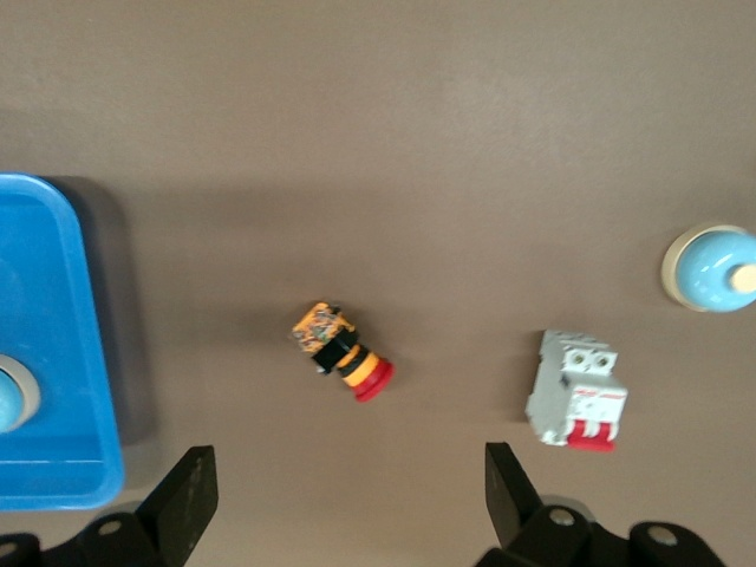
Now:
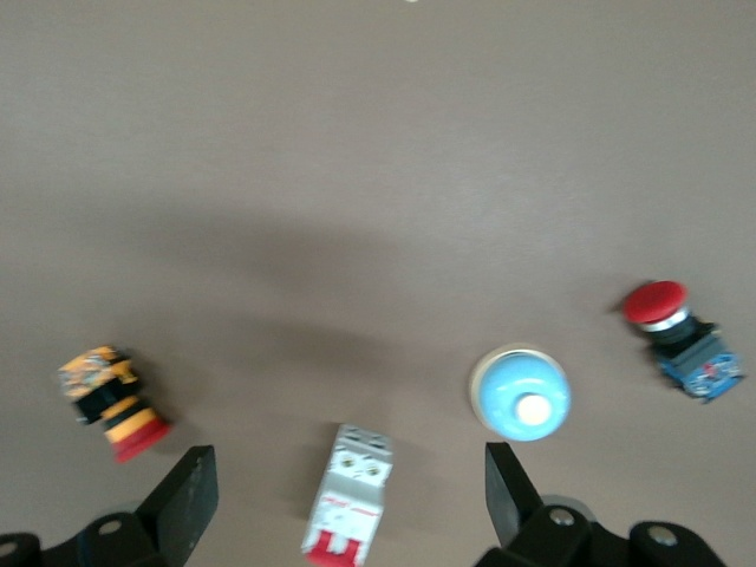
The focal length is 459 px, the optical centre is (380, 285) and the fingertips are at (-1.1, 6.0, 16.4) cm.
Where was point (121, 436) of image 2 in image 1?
[359, 380]
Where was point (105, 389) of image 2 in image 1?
[338, 339]
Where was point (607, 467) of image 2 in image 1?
out of view
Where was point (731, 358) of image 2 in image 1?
out of view
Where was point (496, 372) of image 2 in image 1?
[695, 254]
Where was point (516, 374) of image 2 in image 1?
[721, 251]
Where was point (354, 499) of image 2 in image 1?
[601, 387]
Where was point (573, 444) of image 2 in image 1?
out of view
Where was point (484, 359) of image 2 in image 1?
[675, 245]
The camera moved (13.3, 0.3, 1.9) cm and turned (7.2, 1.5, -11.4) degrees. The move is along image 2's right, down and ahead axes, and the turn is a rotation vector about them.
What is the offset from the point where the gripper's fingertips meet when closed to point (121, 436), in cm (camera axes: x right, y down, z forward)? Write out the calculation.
In image 1: (359, 380)
Lens distortion: small
Without the rotation = (359, 380) rotated by (-7.2, -1.5, 11.4) degrees = (321, 434)
Disparity in x = 321 - 121 = 200 px
Pixels from centre = 321 - 380 = -59 px
Depth = (focal length × move right - pixels from centre × move ahead) / disparity = (459 × 13.3 - (-59) × 1.9) / 200 = (6104.7 - (-112.1)) / 200 = 6216.8 / 200 = 31.1 cm
Right of the camera ≈ -17.8 cm
Down from the camera ≈ 10.4 cm
From the fingertips = (right, down, depth) - fingertips = (-17.8, 10.4, 31.1) - (-1.1, 6.0, 16.4) = (-16.7, 4.4, 14.7) cm
Is that point where the fingertips would close? no
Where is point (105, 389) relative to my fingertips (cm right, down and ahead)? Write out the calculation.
In image 1: (338, 339)
Lens distortion: small
Without the rotation = (338, 339) rotated by (-7.2, -1.5, 11.4) degrees = (309, 388)
Disparity in x = 309 - 105 = 204 px
Pixels from centre = 309 - 380 = -71 px
Depth = (focal length × move right - pixels from centre × move ahead) / disparity = (459 × 13.3 - (-71) × 1.9) / 204 = (6104.7 - (-134.9)) / 204 = 6239.6 / 204 = 30.6 cm
Right of the camera ≈ -18.6 cm
Down from the camera ≈ 7.0 cm
From the fingertips = (right, down, depth) - fingertips = (-18.6, 7.0, 30.6) - (-1.1, 6.0, 16.4) = (-17.5, 1.0, 14.2) cm
Is that point where the fingertips would close? no
